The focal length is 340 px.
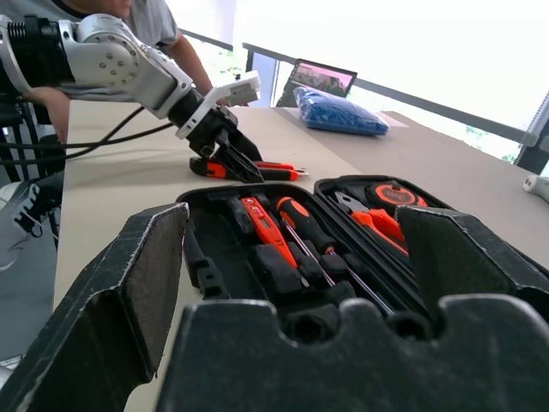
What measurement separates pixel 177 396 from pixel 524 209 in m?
0.603

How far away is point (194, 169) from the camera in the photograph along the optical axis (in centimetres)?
41.5

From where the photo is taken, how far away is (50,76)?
0.316m

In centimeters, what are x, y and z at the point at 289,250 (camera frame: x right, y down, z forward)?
(1.6, 3.9, 28.8)

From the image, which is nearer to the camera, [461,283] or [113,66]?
[461,283]

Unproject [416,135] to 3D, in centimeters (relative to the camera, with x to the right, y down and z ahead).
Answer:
(33.8, -16.0, 78.1)

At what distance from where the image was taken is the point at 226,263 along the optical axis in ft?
0.905

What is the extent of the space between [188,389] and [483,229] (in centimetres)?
6.6

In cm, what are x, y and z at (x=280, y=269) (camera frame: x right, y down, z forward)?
(0.7, 4.9, 25.8)

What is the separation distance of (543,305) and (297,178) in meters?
0.407

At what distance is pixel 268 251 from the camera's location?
0.274m

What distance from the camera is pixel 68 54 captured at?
0.311 m

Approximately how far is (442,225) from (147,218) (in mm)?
68

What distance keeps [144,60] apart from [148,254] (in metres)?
0.327

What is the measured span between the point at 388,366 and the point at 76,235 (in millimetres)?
311

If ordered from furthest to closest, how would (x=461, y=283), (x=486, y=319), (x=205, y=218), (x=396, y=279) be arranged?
1. (x=205, y=218)
2. (x=396, y=279)
3. (x=461, y=283)
4. (x=486, y=319)

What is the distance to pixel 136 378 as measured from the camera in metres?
0.067

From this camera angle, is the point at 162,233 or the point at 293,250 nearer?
the point at 162,233

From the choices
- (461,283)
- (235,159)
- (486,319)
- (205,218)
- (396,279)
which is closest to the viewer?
(486,319)

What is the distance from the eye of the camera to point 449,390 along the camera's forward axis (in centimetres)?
4.0

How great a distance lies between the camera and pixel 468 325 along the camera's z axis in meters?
0.048

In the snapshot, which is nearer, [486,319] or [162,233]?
[486,319]

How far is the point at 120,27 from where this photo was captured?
0.327 meters
